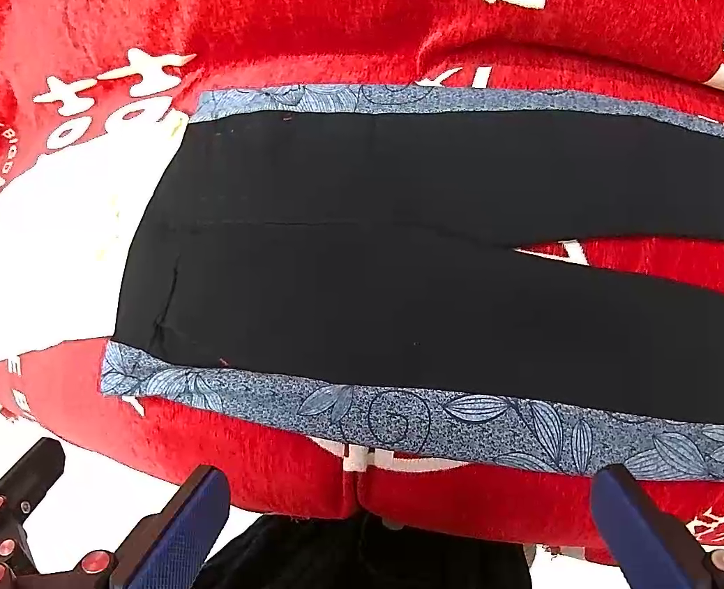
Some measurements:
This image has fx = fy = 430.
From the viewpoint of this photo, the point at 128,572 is 6.7 centimeters away.
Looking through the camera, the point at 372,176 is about 39.5 centimeters away.
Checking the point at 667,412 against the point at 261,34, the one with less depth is the point at 667,412.
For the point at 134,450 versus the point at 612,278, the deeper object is the point at 134,450.
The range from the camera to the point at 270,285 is 36.8 centimeters.
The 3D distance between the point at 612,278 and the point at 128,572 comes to 35.1 centimeters.
